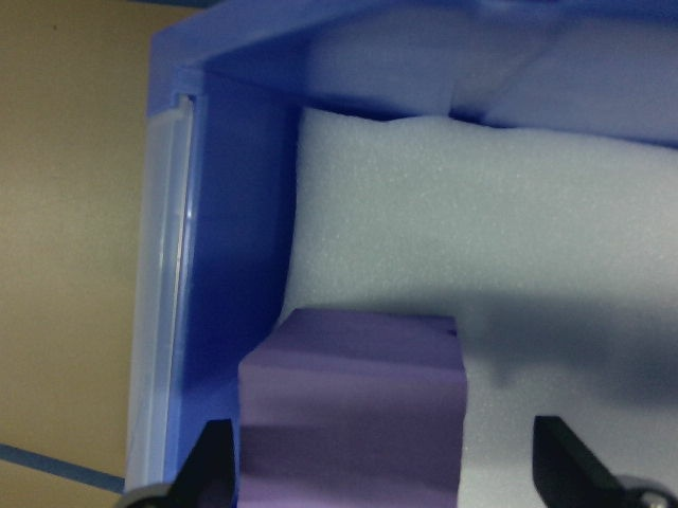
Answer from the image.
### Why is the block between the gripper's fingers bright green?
The block isn't green; it's purple.

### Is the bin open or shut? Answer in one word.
Open

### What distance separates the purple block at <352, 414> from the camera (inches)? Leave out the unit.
4.9

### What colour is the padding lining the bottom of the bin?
White or pale grey

